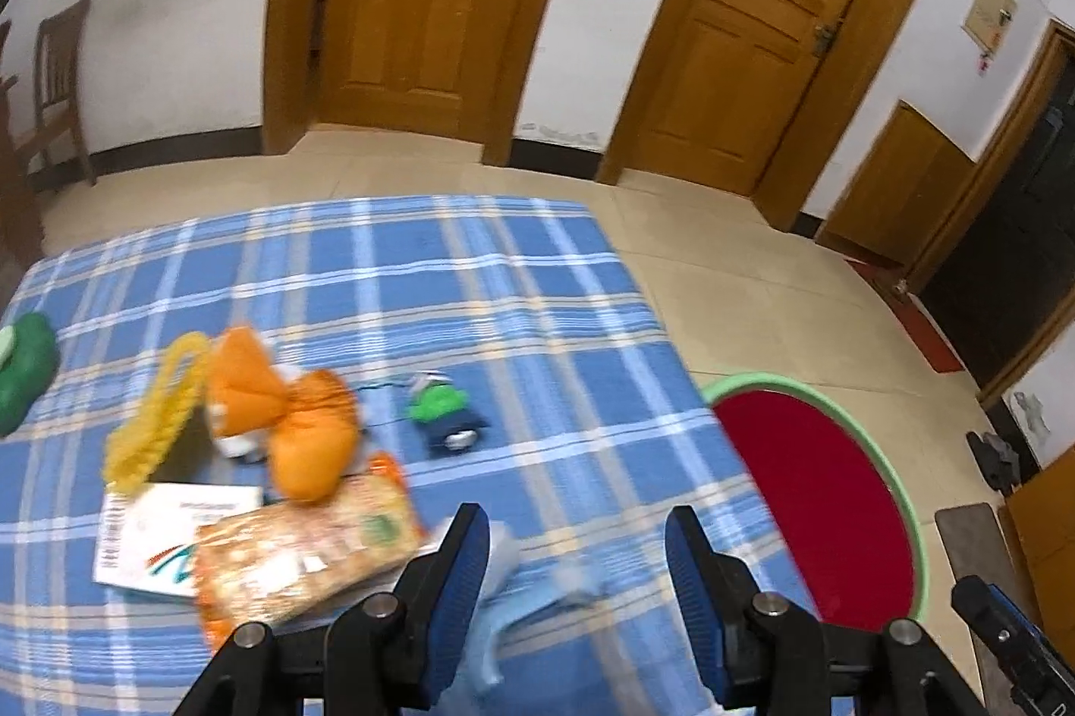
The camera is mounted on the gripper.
> Considering only the small green toy at (443,412) and the yellow ridged toy at (186,378), is the small green toy at (443,412) in the background or the foreground?
the background
> After mirroring the image top-to-bottom, is the yellow ridged toy at (186,378) on the left or right side?
left
> From the camera's viewpoint, should the small green toy at (443,412) be moved left or right to close the sideways gap to the yellow ridged toy at (186,378)?
left
